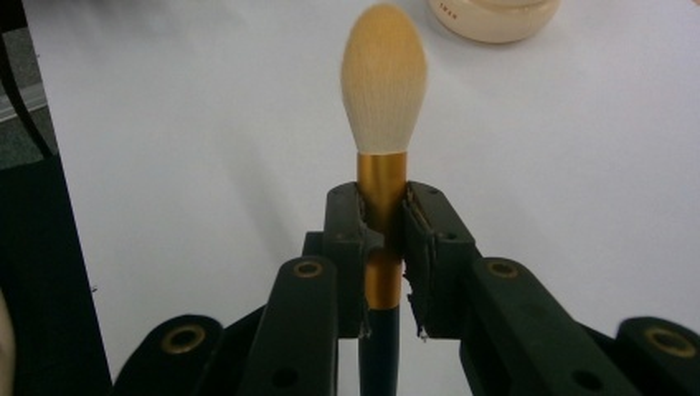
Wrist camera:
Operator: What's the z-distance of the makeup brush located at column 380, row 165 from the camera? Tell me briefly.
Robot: 8.8 cm from the camera.
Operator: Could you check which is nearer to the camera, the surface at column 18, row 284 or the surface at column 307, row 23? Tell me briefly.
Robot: The surface at column 18, row 284.
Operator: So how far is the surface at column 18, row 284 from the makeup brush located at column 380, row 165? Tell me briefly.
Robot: Straight line: 26.3 cm.
